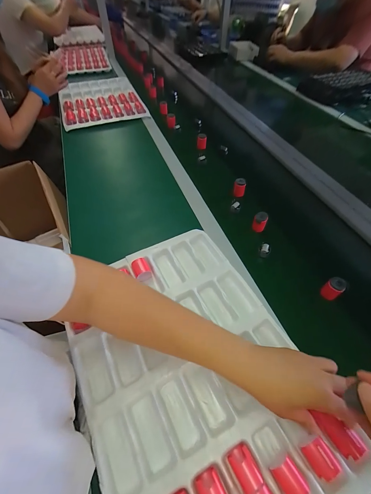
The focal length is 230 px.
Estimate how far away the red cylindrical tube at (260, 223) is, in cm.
53.9
